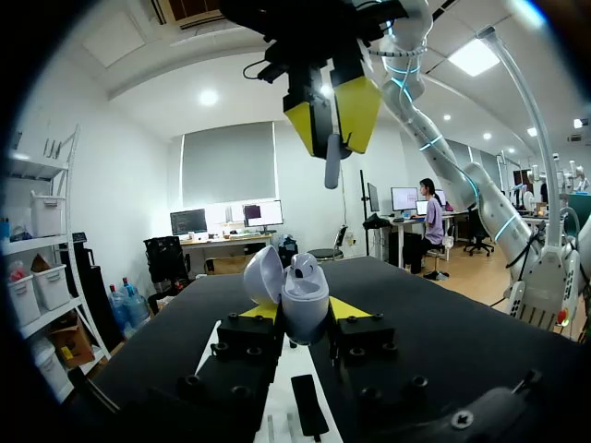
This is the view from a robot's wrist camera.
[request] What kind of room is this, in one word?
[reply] Office
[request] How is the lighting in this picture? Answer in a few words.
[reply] Bright, with ceiling lights on
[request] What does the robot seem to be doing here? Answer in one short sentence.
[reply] It seems to be handling a pair of earbuds and their open white case with two grippers.
[request] How far would I have to move to get from the surface at column 222, row 113 to the surface at column 290, row 165 in a straight line?
[reply] 1.32 m
[request] If I drew a straight line from the spot @ column 303, row 297 to the small grey earbud @ column 332, row 161, how long would it be?
[reply] 0.07 m
